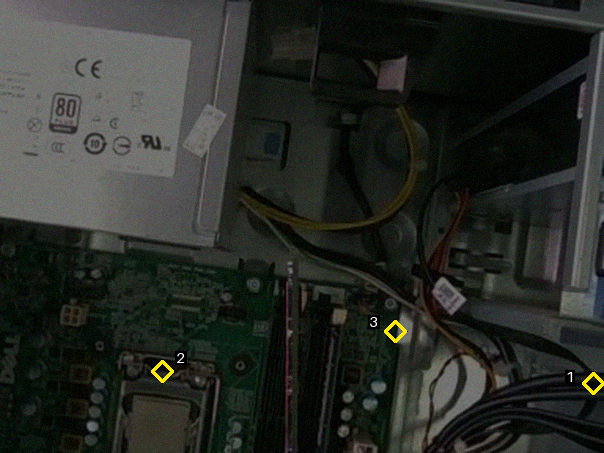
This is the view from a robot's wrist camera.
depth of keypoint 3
333mm
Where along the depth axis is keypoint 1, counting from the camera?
253mm
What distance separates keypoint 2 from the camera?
318mm
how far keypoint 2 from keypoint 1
199mm
